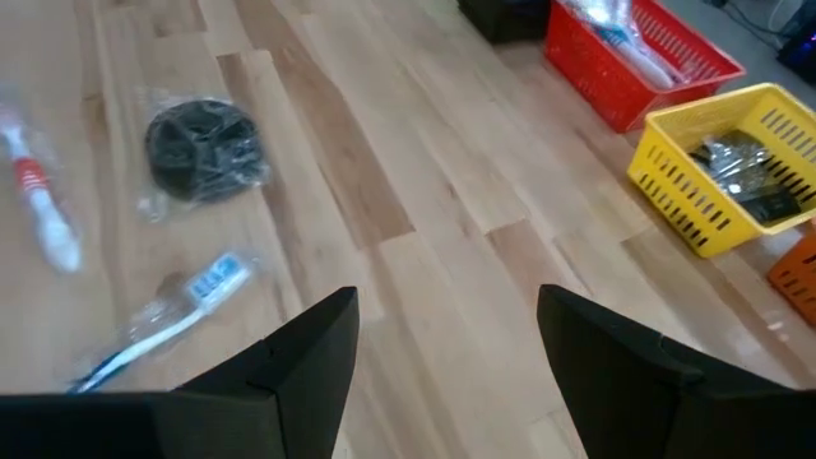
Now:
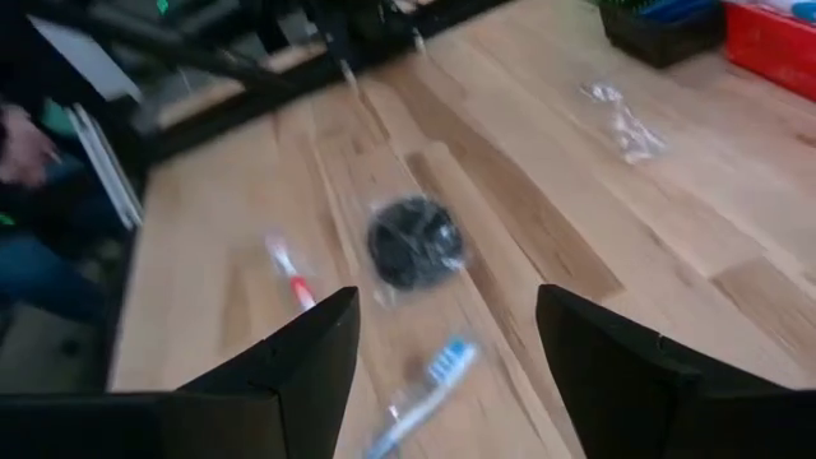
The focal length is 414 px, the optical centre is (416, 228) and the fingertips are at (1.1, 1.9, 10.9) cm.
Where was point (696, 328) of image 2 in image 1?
[465, 273]
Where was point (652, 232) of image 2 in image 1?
[450, 185]
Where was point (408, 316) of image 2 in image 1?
[178, 228]
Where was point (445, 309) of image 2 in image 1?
[225, 225]
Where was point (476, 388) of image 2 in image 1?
[241, 311]
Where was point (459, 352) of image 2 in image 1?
[230, 273]
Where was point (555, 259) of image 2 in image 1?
[356, 192]
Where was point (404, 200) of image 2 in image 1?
[204, 101]
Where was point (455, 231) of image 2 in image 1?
[257, 146]
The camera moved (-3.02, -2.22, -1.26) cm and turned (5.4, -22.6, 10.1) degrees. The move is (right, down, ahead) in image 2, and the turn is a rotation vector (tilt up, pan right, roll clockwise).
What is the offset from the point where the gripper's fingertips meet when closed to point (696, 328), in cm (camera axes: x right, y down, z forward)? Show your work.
Same point in image 1: (465, 273)
Lens distortion: small, but the shift is too small to rely on once the turn is undone
Estimated depth ≈ 24.7 cm
Right of the camera ≈ 17.0 cm
Down from the camera ≈ 6.0 cm
From the fingertips = (right, down, depth) - fingertips = (17.0, 6.0, 24.7) - (1.1, 1.9, 10.9) = (15.9, 4.1, 13.8) cm
Is that point where the fingertips would close? no
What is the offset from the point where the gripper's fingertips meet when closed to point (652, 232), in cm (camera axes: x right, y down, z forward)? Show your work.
Same point in image 1: (450, 185)
Lens distortion: small
Without the rotation = (450, 185) rotated by (-5.4, 22.6, -10.1) degrees = (622, 200)
Parallax in y = 200 - 232 = -32 px
Pixels from centre = 200 - 228 = -28 px
Depth = (focal length · move down - pixels from centre · move ahead) / parallax = (414 · (-2.22) - (-28) · (-1.26)) / (-32) = (-919.08 - 35.28) / (-32) = -954.36 / (-32) = 29.8 cm
Right of the camera = (x - centre x) · depth / focal length = (652 - 416) · 29.8 / 414 = 17.0 cm
Down from the camera = (y - centre y) · depth / focal length = (232 - 228) · 29.8 / 414 = 0.3 cm
From the fingertips = (right, down, depth) - fingertips = (17.0, 0.3, 29.8) - (1.1, 1.9, 10.9) = (15.9, -1.6, 18.9) cm
Is that point where the fingertips would close? no
